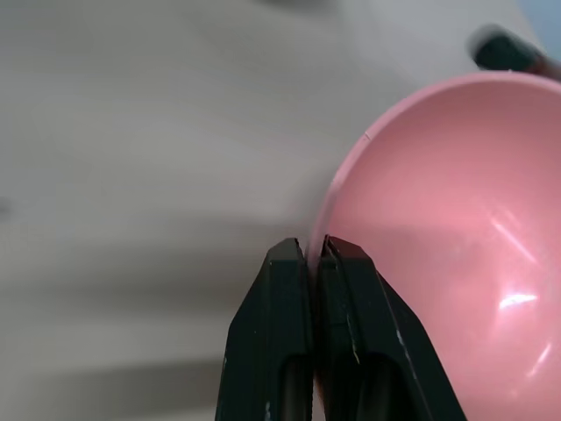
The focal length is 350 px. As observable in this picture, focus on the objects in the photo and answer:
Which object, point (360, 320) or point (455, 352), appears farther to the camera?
point (455, 352)

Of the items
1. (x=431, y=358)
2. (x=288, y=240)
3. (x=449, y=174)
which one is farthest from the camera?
(x=449, y=174)

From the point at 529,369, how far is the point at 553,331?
1.8 cm

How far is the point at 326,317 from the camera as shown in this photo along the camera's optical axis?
6.8cm

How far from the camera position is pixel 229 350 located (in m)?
0.061

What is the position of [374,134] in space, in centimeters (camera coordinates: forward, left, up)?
(8.5, -2.4, 1.9)

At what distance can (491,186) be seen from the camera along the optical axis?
133 mm

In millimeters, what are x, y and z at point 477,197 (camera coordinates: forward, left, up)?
(135, -79, 5)

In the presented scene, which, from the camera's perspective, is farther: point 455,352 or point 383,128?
point 455,352

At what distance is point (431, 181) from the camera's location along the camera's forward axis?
0.128 meters

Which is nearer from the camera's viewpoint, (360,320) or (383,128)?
(360,320)

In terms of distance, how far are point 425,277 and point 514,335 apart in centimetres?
4.6

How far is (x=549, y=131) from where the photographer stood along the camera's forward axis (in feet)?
0.386

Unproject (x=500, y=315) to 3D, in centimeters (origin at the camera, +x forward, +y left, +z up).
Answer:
(14.0, -9.2, -4.3)

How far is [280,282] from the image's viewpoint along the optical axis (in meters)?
0.070

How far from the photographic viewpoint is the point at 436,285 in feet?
0.448

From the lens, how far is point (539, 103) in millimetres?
107

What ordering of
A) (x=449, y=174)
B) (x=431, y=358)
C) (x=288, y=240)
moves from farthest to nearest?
1. (x=449, y=174)
2. (x=288, y=240)
3. (x=431, y=358)

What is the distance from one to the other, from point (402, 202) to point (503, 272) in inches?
2.29

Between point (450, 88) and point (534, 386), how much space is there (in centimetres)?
12.5

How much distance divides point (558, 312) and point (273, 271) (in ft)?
0.447

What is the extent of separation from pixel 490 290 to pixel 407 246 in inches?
1.71

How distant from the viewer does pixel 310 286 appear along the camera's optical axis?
84mm
